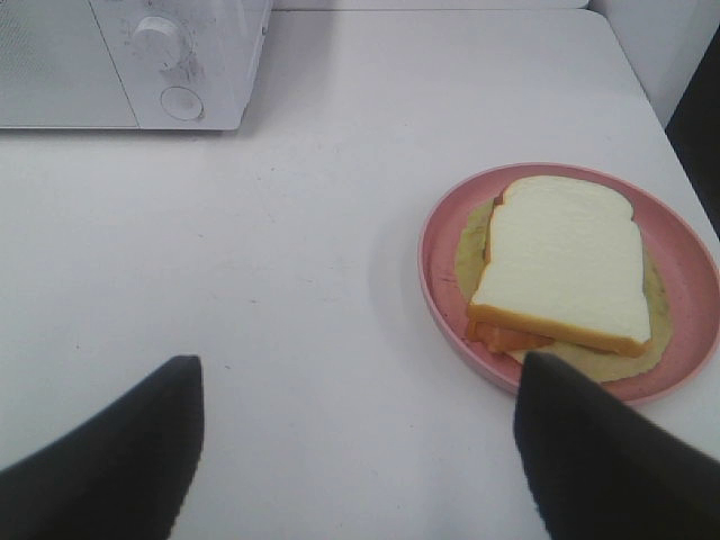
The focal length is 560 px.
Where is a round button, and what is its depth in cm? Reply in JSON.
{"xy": [181, 101], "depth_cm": 49.7}
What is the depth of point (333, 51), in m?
0.642
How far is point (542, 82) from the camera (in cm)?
59.9
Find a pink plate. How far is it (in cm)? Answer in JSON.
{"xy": [686, 264], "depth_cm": 41.6}
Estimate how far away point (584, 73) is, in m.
0.609
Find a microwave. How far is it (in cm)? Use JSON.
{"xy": [98, 64], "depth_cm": 47.0}
